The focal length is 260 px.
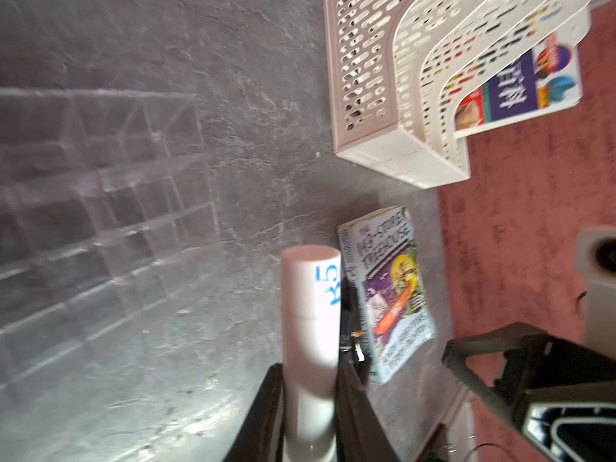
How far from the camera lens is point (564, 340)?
167 millimetres

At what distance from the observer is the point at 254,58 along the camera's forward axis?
254 mm

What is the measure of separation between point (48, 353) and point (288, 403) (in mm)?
137

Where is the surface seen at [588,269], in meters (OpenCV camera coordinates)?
(0.173, 0.022, 0.158)

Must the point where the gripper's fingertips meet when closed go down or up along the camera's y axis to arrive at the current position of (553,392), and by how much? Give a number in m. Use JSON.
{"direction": "down", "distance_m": 0.018}

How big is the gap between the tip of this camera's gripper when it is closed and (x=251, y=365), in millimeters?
142

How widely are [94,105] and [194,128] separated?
6.1 centimetres

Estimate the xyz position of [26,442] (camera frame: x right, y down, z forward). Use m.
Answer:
(-0.135, 0.095, 0.126)

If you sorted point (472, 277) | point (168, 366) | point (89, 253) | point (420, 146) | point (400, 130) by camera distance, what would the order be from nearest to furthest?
point (89, 253) < point (168, 366) < point (400, 130) < point (420, 146) < point (472, 277)

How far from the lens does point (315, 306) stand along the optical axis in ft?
0.240

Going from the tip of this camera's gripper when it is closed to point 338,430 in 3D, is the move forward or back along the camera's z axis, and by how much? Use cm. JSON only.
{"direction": "back", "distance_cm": 2.1}

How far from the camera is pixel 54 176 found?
141 millimetres

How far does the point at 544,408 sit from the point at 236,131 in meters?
0.256

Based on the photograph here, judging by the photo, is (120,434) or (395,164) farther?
(395,164)

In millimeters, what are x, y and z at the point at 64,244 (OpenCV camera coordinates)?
(-132, 7, 141)

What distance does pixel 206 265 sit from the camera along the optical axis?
0.652ft

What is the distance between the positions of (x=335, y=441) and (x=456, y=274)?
703mm

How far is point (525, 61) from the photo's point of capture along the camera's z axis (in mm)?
415

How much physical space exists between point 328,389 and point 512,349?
0.508 ft

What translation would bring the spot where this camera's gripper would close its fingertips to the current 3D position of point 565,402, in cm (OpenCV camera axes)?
(11.0, 1.9, 1.5)

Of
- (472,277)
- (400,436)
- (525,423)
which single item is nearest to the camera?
(525,423)

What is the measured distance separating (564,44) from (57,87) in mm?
615

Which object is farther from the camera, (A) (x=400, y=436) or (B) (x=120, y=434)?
(A) (x=400, y=436)

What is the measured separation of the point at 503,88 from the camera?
0.431 meters

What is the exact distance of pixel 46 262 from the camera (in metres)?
0.136

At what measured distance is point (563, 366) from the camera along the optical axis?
0.535ft

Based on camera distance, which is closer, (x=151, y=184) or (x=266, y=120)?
(x=151, y=184)
